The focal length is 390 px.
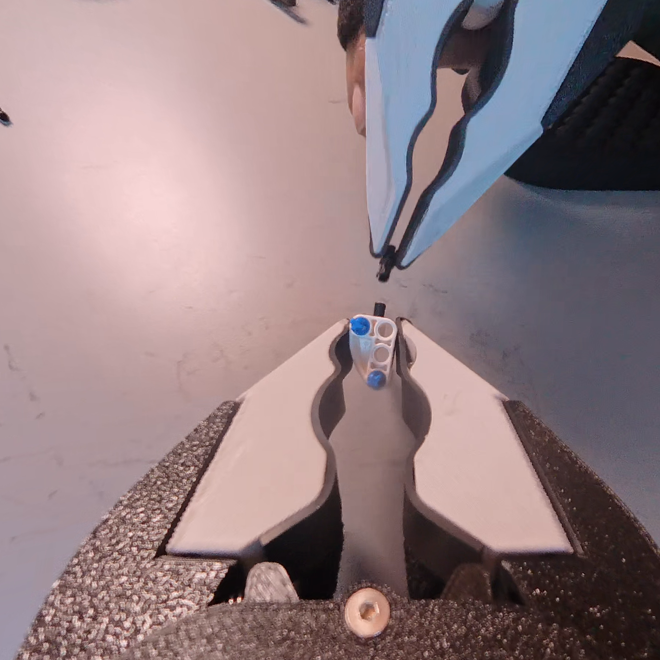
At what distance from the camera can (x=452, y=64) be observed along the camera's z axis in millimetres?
180

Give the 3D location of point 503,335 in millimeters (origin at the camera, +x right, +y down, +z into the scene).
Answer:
(93, 4, 195)

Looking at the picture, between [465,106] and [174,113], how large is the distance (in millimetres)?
192

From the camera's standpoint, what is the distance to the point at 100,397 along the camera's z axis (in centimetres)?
17.7

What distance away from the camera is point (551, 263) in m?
0.22

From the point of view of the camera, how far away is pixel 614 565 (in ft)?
0.17

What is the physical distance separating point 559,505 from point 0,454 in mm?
197

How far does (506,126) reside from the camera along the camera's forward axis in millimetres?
127

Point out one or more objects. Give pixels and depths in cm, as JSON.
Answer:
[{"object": "black cushion", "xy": [617, 131], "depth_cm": 25.0}, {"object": "small white angled beam", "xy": [374, 345], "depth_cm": 12.4}, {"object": "black pin", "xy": [384, 263], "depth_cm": 14.9}]

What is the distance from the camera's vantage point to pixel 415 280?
0.21 metres

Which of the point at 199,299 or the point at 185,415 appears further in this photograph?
the point at 199,299

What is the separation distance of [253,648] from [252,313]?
0.16 m

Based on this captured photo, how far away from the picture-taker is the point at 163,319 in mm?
197

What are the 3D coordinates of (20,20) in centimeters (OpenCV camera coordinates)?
(-20.0, -20.2, 31.1)

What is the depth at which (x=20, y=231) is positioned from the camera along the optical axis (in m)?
0.22

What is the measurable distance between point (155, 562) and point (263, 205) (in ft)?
0.67
